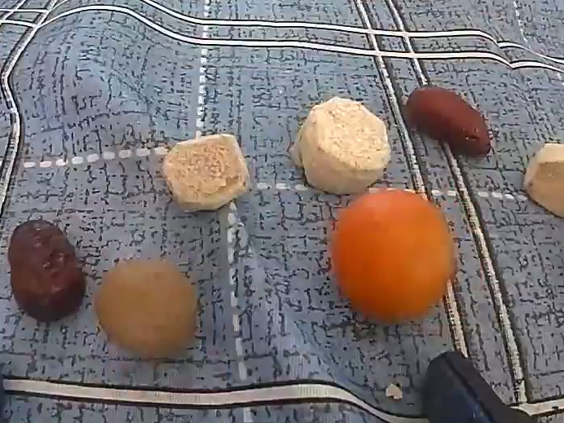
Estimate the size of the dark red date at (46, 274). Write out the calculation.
Actual size ~ 2.6 cm
Opposite edges: (35, 219), (56, 321)
Size in the image = sqrt((56 - 35)**2 + (321 - 219)**2) = 104 px
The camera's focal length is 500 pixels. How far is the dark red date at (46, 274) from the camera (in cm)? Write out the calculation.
Distance = focal length * actual size / size in the image = 500 * 2.6 / 104 = 12.5 cm
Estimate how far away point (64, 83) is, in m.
0.170
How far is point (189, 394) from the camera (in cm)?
10.9
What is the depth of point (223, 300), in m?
0.123
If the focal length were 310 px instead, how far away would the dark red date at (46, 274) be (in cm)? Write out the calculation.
Distance = focal length * actual size / size in the image = 310 * 2.6 / 104 = 7.8 cm
